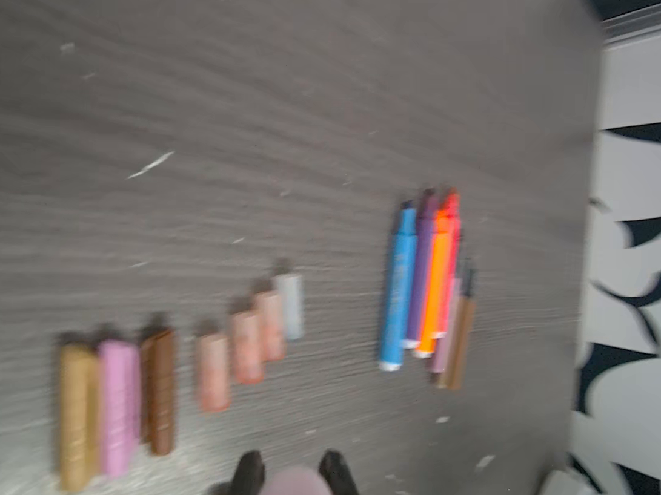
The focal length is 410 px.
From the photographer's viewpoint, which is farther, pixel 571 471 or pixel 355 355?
pixel 571 471

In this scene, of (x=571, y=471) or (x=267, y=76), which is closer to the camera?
(x=267, y=76)

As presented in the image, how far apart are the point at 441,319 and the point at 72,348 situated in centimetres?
28.2

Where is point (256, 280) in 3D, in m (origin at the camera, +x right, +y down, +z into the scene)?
(-0.045, 0.018, 0.239)

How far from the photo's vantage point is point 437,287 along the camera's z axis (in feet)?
1.15

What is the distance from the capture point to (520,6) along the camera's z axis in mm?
467

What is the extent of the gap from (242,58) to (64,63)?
93mm

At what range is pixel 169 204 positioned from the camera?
20.0 cm

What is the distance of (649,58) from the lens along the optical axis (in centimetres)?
68.9

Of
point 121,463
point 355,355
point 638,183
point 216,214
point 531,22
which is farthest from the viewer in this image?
point 638,183

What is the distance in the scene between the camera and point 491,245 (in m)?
0.45

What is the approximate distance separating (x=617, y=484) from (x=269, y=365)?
2.266 feet

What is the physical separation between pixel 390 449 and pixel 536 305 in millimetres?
298

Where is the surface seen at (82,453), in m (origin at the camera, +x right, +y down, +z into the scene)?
(-0.108, 0.084, 0.165)

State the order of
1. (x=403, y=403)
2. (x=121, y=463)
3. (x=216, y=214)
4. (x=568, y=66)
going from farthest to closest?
(x=568, y=66), (x=403, y=403), (x=216, y=214), (x=121, y=463)

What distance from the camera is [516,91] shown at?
469 mm

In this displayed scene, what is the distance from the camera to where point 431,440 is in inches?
15.13

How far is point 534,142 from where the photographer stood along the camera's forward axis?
1.675ft

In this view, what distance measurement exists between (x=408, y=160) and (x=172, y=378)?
0.780 feet

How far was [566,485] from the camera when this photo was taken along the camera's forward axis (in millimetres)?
561

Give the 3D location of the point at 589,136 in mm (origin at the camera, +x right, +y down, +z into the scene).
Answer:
(378, -153, 646)

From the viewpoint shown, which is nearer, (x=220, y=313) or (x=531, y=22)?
(x=220, y=313)

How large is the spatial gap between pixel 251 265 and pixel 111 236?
3.15 inches
